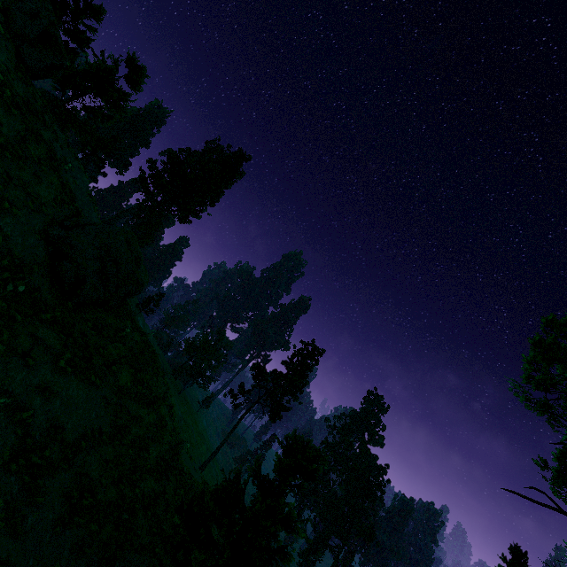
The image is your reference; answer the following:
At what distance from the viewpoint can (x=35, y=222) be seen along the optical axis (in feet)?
36.6

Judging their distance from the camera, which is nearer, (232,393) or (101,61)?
(101,61)

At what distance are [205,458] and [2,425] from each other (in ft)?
154

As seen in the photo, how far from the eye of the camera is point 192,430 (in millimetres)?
45062

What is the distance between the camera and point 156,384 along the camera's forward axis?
16.5m

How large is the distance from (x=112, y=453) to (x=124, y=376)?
3289 millimetres

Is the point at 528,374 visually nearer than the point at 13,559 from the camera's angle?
No

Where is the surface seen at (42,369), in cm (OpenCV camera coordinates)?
(-803, 287, 943)

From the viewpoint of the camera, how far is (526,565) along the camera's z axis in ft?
95.5

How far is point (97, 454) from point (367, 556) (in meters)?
102

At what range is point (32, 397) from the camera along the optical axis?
29.2 feet

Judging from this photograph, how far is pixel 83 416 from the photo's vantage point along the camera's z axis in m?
10.8

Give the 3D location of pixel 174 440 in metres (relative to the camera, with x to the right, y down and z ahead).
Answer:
(-6.45, 9.34, 16.84)

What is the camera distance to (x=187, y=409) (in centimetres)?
5178

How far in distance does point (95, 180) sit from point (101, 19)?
62821 millimetres

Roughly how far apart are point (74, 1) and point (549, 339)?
33.6 meters

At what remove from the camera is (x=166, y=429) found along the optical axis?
16.0m

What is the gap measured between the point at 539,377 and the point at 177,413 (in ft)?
138

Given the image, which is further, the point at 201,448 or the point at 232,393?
the point at 201,448

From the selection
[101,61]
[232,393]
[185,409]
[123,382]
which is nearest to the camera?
[123,382]

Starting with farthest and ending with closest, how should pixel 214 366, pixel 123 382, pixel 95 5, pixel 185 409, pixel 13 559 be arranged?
pixel 214 366 → pixel 185 409 → pixel 95 5 → pixel 123 382 → pixel 13 559

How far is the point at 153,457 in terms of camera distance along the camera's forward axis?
560 inches

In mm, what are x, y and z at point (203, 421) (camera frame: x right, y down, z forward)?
(-21335, 36658, 75438)
